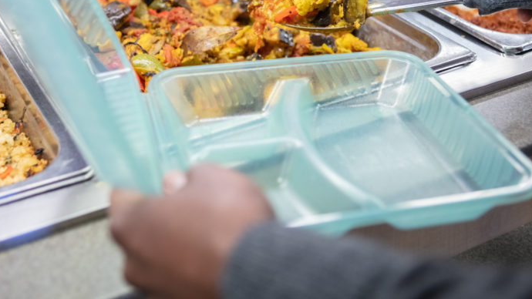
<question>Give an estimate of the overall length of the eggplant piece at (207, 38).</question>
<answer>2.3 inches</answer>
